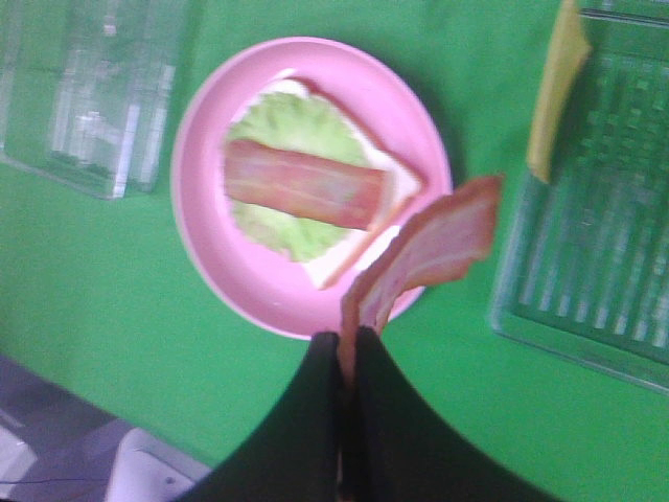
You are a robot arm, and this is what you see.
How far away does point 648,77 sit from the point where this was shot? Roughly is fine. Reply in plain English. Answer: It's roughly 312 mm from the lens.
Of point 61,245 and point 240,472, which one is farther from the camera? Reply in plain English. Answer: Point 61,245 is further away.
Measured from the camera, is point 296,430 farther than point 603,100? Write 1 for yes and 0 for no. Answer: 0
